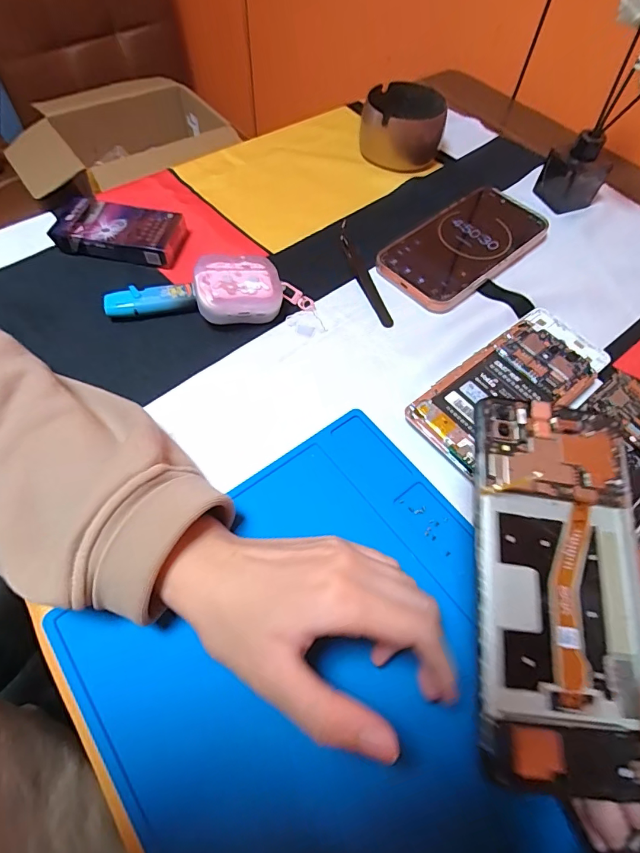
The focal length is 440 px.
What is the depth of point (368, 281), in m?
0.38
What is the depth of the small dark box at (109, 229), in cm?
38.1
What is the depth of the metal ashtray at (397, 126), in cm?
46.1
